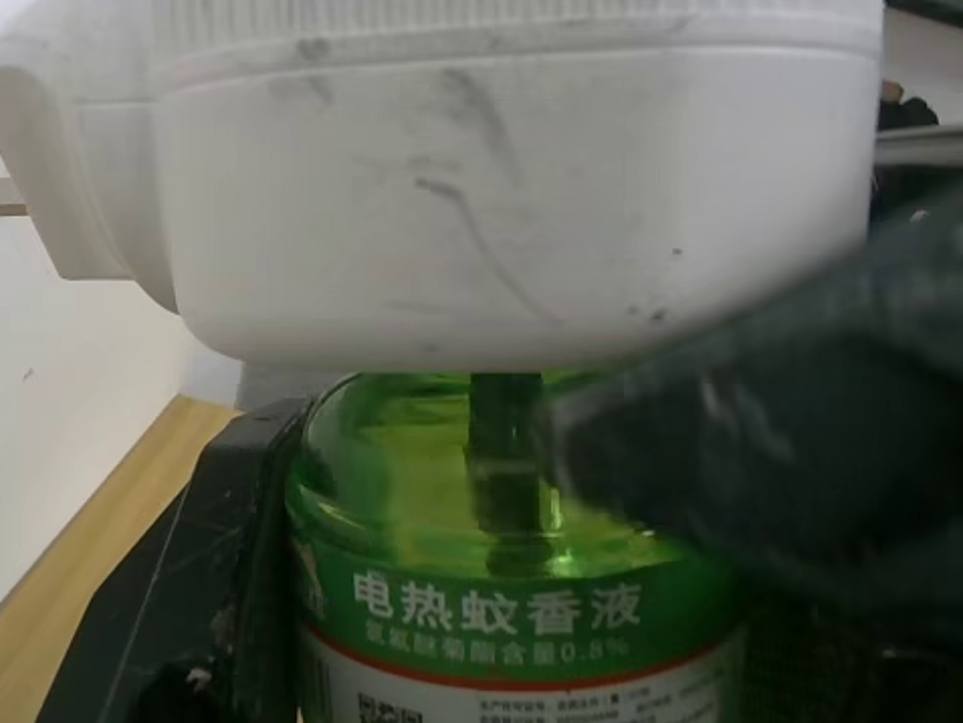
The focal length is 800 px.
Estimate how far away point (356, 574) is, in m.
0.06
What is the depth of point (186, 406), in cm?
49.4
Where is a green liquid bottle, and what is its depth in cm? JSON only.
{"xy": [521, 659], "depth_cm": 5.9}
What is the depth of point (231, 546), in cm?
6.3
